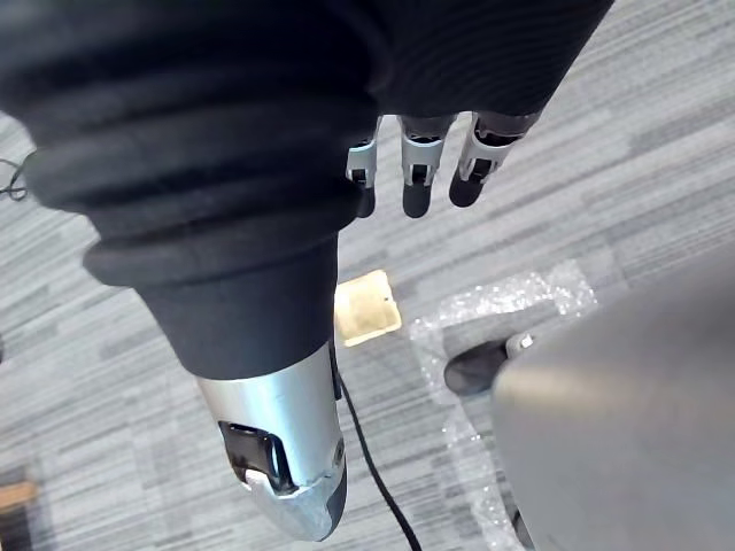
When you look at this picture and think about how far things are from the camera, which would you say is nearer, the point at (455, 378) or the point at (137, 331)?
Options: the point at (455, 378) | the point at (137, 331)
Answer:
the point at (455, 378)
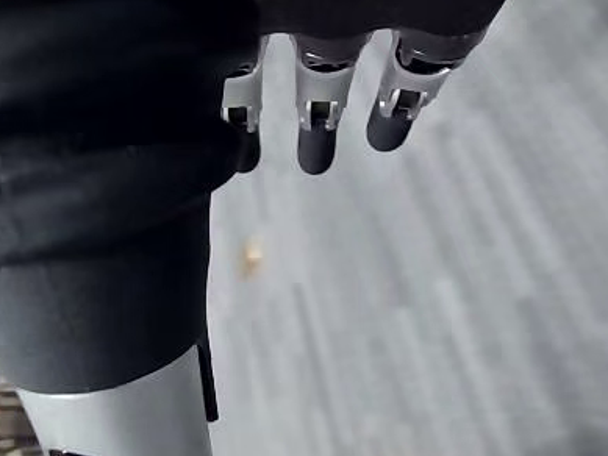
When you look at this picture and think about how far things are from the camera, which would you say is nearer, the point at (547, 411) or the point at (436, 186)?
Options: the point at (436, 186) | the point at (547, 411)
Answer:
the point at (547, 411)
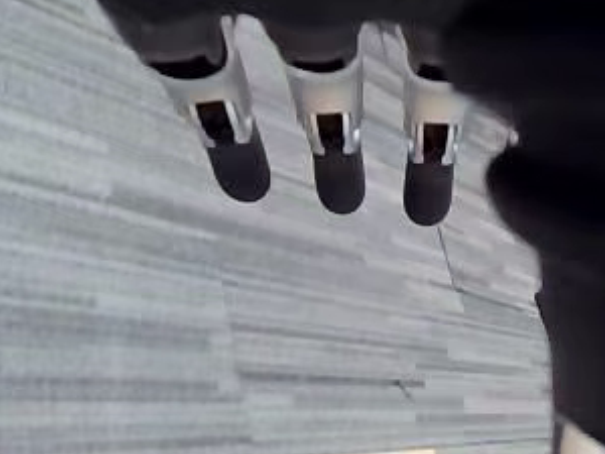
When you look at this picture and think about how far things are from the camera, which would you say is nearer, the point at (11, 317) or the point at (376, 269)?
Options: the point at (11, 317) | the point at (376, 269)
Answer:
the point at (11, 317)
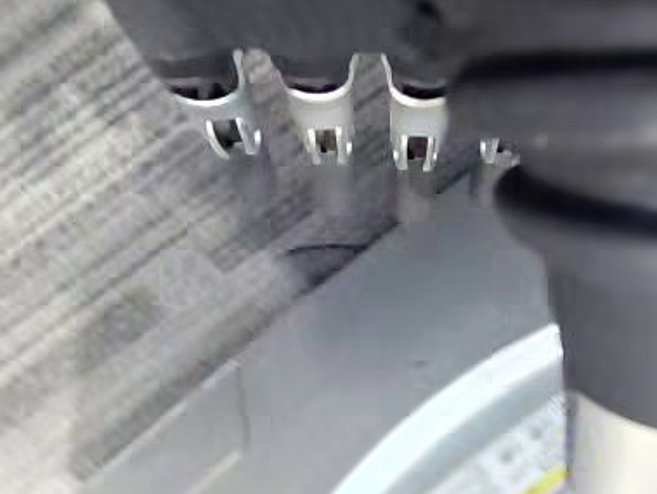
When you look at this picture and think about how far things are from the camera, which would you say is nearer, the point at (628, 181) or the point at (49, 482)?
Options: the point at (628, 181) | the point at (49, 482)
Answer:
the point at (628, 181)
